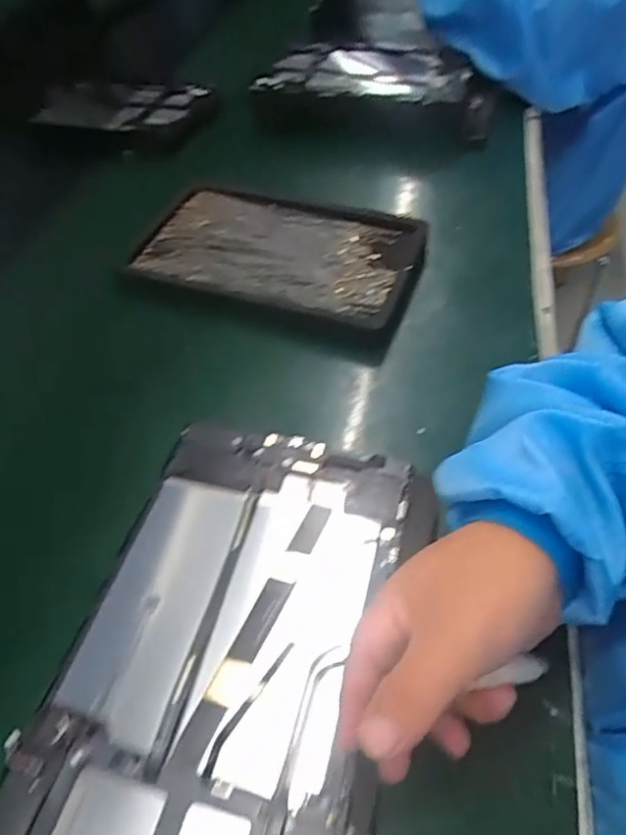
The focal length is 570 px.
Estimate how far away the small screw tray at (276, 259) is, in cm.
50.9
